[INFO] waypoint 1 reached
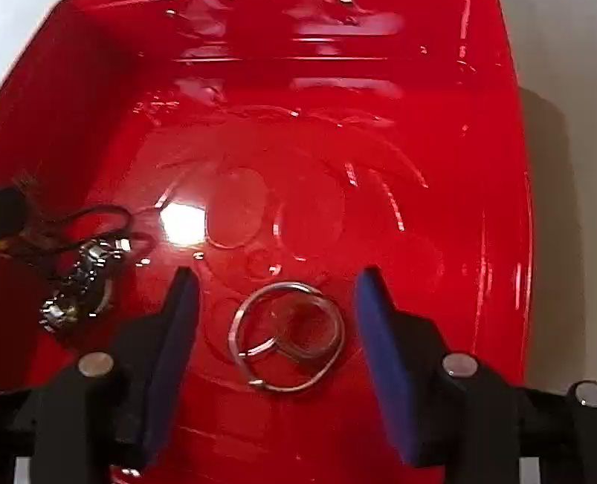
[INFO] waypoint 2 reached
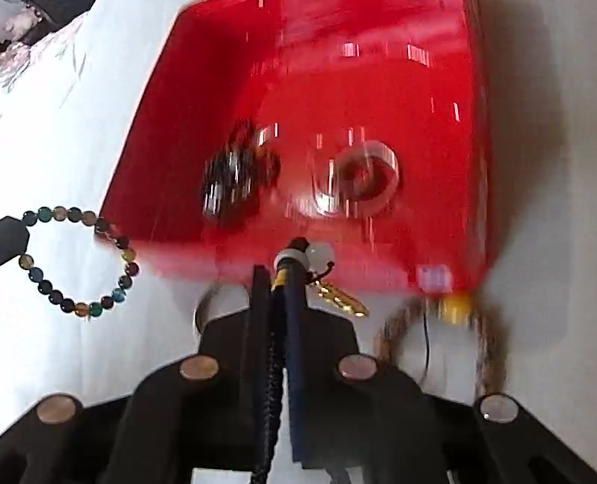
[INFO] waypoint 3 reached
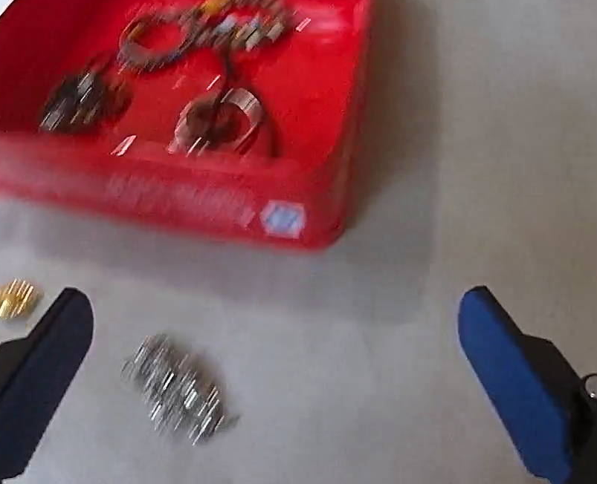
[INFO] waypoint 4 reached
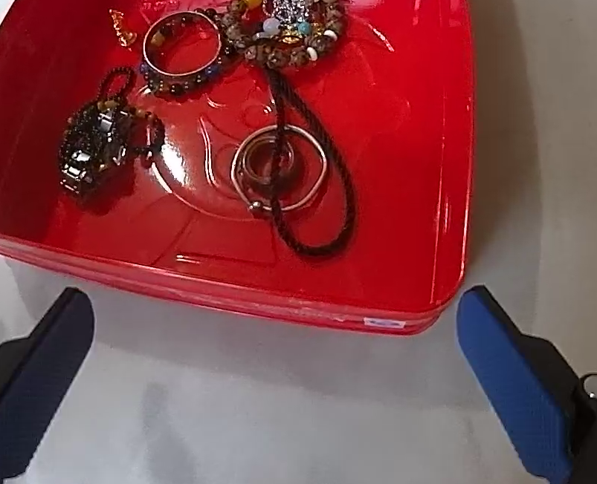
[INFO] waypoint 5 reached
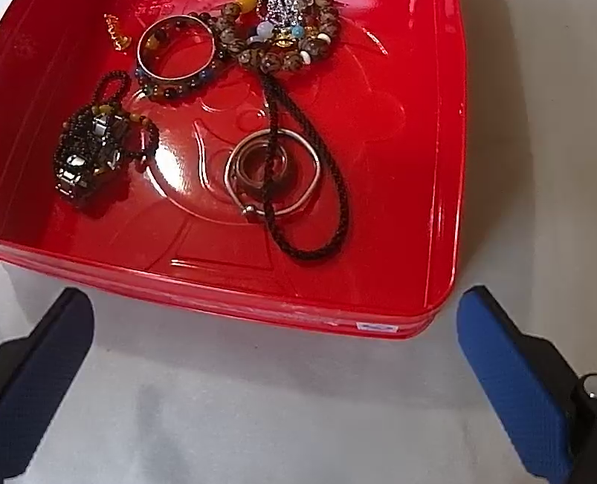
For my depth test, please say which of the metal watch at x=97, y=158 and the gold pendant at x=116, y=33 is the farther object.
the gold pendant

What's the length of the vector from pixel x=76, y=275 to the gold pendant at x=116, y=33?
18.1cm

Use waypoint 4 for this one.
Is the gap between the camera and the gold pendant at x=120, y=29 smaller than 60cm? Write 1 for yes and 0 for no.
1

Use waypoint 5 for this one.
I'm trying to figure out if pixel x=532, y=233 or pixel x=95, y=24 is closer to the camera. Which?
pixel x=532, y=233

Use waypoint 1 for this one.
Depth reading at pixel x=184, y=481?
16.4cm

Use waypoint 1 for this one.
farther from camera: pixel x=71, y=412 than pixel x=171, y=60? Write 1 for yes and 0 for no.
0

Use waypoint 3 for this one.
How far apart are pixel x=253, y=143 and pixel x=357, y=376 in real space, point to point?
13.4cm

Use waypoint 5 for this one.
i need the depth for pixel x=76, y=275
17.8cm

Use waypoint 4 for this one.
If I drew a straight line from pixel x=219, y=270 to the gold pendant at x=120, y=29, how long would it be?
18.4cm

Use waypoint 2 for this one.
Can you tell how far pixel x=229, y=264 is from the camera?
26.2cm

